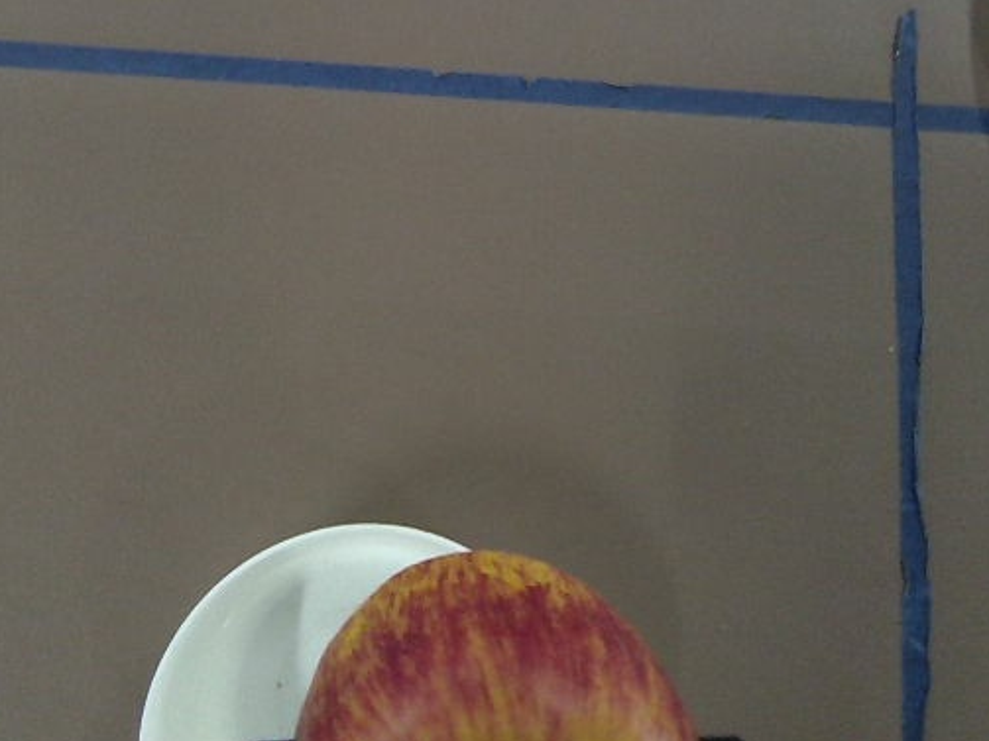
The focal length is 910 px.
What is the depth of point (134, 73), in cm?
32.3
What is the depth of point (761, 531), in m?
0.303
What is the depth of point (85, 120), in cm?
32.0
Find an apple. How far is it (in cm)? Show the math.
Location: (480, 649)
Edges: (325, 651), (651, 651)
Apparent span = 651 - 325 = 326 px
Actual span ≈ 5.8 cm
Depth = focal length × actual span / apparent span = 910 × 5.8 / 326 = 16.2 cm
